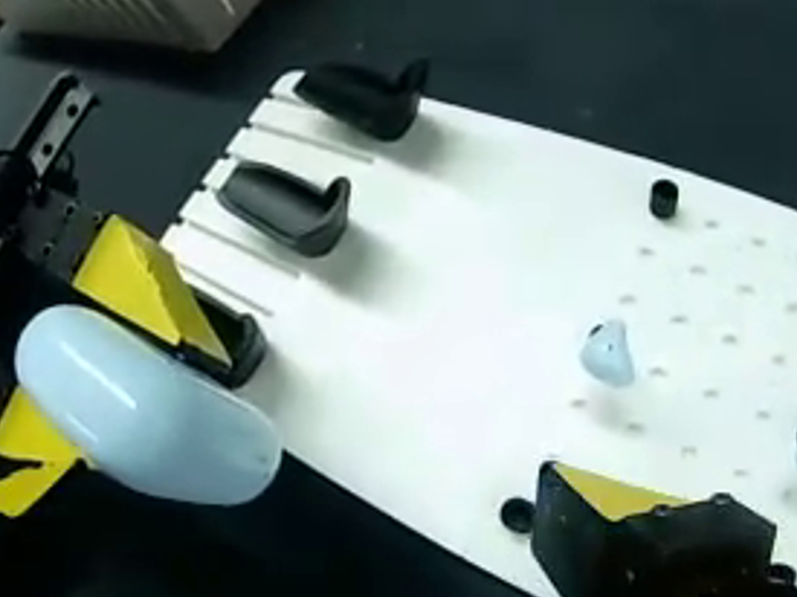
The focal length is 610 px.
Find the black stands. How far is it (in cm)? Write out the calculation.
Position in the image: (288, 204)
Opposite edges: (275, 242), (289, 171)
Size in the image = √((289 − 275)² + (242 − 171)²) = 72 px
Real size ≈ 2.9 cm
Distance from the camera = focal length × real size ÷ size in the image = 610 × 2.9 ÷ 72 = 24.6 cm
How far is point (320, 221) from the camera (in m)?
0.221
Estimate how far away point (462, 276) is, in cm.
21.9
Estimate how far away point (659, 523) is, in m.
0.069
